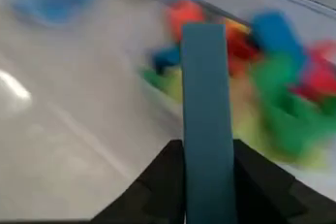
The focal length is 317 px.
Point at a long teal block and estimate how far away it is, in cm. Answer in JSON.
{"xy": [207, 141], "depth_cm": 9.1}
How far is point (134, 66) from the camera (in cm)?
34.1
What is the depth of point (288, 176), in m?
0.077
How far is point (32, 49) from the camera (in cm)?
36.8
